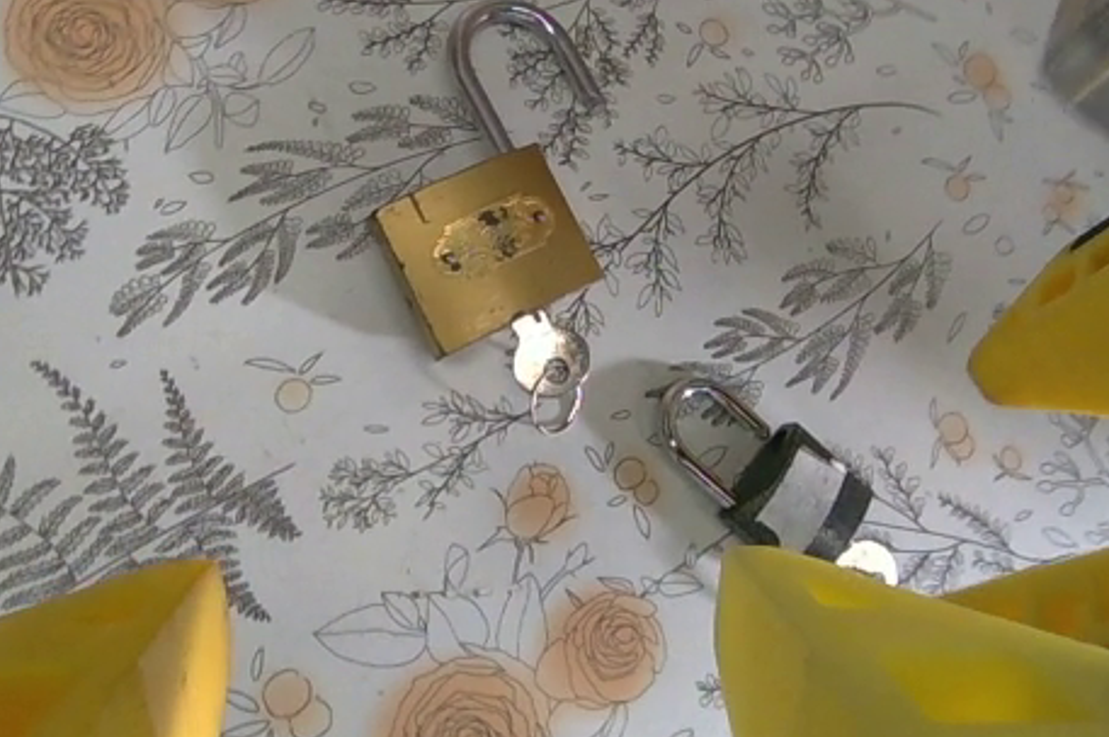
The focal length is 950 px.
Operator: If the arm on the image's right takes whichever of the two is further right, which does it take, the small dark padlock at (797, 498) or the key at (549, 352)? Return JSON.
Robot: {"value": "the small dark padlock"}
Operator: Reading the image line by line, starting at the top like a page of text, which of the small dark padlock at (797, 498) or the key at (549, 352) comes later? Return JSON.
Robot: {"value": "the small dark padlock"}
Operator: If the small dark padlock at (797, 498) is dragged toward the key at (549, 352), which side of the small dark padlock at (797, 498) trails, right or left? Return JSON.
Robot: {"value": "right"}
